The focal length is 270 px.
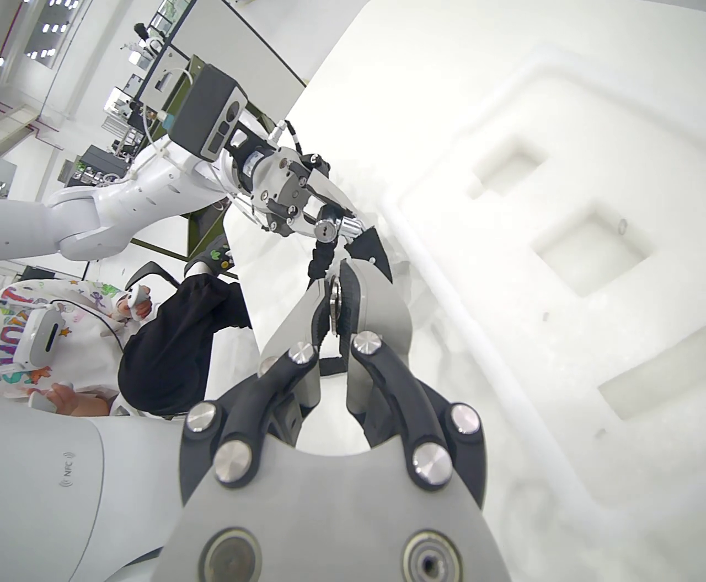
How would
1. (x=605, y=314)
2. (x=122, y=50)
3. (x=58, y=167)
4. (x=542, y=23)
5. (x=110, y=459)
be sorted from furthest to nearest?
(x=58, y=167) > (x=122, y=50) > (x=110, y=459) > (x=542, y=23) > (x=605, y=314)

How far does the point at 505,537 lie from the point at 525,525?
1.8cm

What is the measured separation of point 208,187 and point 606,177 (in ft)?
1.443

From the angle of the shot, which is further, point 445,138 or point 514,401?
point 445,138

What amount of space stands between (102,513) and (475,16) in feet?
2.479

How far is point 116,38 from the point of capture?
388.0 centimetres

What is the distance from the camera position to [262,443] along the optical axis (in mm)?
61

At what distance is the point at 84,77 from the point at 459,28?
6.677 m

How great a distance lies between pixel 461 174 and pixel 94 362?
0.988 metres

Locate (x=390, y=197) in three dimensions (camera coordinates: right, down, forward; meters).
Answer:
(0.051, -0.091, 0.282)

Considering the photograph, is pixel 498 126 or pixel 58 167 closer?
pixel 498 126

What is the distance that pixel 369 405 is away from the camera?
8.6cm

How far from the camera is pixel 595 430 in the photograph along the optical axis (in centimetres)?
13.8

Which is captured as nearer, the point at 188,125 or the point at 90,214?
the point at 188,125

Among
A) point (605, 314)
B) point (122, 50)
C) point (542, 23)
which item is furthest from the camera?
point (122, 50)

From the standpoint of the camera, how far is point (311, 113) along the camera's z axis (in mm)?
516

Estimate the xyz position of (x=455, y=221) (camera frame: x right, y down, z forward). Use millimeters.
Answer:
(100, -53, 231)

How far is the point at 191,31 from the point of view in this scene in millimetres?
1283

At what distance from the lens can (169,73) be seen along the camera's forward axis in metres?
1.331

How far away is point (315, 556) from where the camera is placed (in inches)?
1.75

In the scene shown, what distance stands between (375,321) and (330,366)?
0.239 meters

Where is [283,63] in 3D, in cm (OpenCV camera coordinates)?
(-36.8, -136.7, 158.7)

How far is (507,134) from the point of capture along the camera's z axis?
0.716 ft
